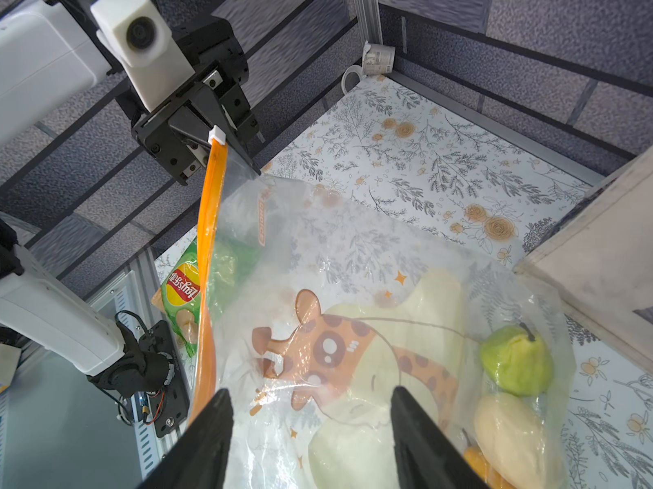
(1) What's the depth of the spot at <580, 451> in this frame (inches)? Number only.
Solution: 12.6
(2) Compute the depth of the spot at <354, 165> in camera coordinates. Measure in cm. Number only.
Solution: 57.7
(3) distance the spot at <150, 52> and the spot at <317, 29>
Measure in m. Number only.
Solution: 0.528
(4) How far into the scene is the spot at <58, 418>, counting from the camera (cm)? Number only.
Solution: 53.4
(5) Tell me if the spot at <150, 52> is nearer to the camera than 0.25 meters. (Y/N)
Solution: Y
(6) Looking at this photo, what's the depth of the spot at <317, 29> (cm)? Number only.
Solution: 58.8
